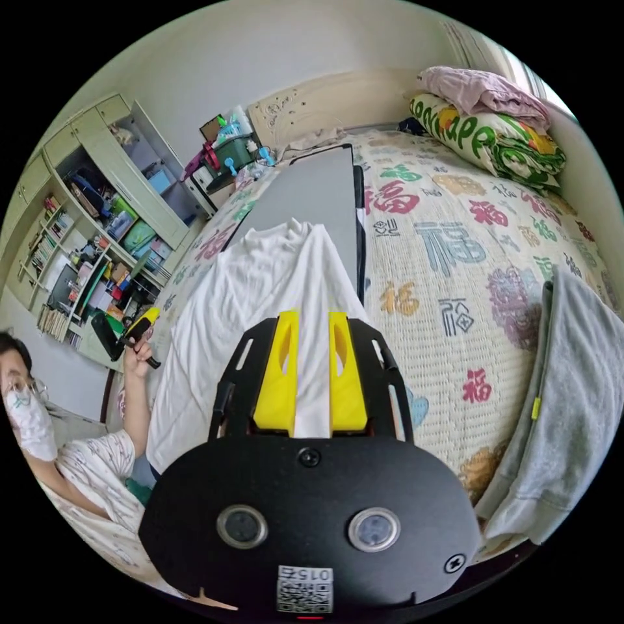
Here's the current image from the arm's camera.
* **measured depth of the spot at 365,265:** 44.0 cm.
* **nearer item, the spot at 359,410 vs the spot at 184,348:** The spot at 359,410.
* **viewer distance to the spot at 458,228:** 41.3 cm.
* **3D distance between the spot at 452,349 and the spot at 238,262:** 68.3 cm.
